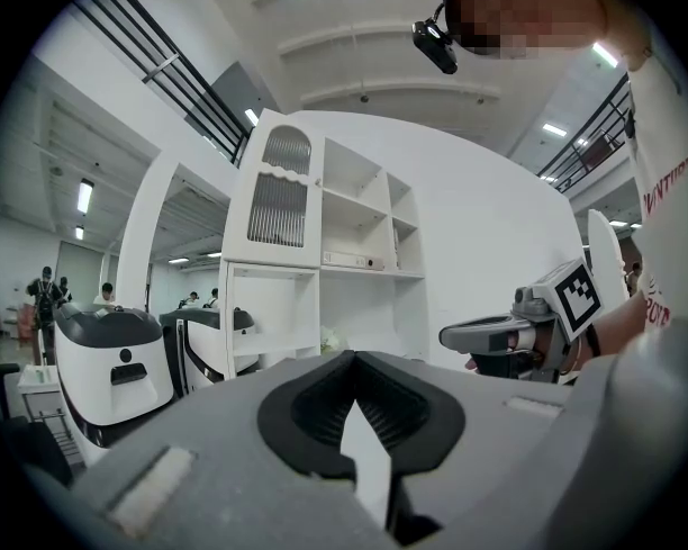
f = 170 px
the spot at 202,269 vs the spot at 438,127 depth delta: 3.8 feet.
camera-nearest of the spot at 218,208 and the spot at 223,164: The spot at 223,164.
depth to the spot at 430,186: 3.5 feet.
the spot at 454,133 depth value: 10.6 feet.
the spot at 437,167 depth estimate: 3.7 feet.
